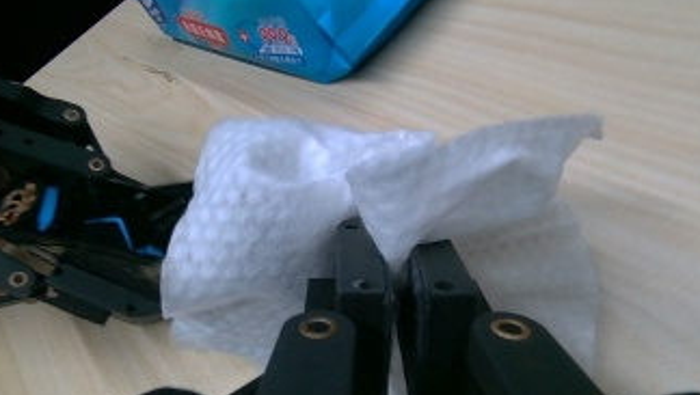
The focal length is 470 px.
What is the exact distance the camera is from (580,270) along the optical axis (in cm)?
10.6

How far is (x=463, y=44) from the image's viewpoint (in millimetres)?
219

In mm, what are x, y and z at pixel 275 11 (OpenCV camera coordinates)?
(-34, -85, 219)

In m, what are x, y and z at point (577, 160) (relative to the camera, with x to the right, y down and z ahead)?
(0.076, -0.012, 0.158)

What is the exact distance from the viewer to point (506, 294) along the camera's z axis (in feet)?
0.33

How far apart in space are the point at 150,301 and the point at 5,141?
0.08 m

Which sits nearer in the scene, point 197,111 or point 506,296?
point 506,296

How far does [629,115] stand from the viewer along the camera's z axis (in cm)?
16.2

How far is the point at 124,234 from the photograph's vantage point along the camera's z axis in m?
0.17

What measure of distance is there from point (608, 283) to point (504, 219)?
0.176 feet

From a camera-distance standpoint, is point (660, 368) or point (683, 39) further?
point (683, 39)

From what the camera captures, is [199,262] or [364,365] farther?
[199,262]

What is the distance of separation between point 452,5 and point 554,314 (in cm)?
18.5

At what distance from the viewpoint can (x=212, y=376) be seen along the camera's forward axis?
0.16 m

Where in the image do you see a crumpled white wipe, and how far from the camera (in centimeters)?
(279,206), 9.7 centimeters

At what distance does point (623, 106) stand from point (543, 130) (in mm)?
93

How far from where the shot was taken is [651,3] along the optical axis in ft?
0.63

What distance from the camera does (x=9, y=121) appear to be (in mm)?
178
